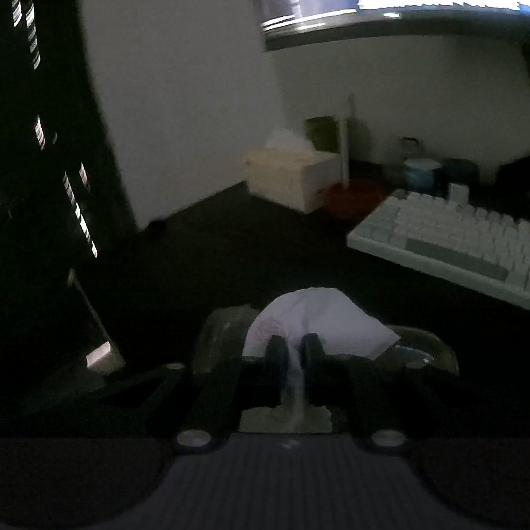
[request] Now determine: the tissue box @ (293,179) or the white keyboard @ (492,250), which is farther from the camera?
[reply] the tissue box
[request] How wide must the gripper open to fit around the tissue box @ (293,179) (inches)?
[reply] approx. 3.6 in
